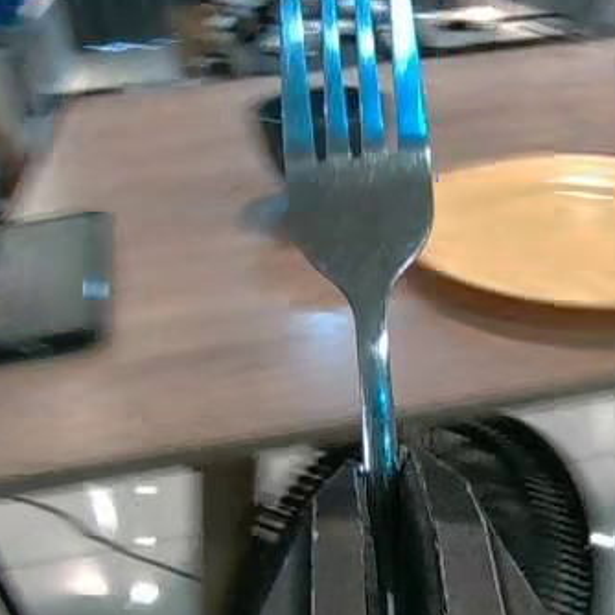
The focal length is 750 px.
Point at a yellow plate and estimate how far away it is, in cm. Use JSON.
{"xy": [562, 231], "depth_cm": 43.2}
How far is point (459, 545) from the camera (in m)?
0.080
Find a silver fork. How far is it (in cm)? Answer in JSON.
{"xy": [361, 208], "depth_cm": 12.1}
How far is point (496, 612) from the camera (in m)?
0.072
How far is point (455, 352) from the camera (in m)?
0.355
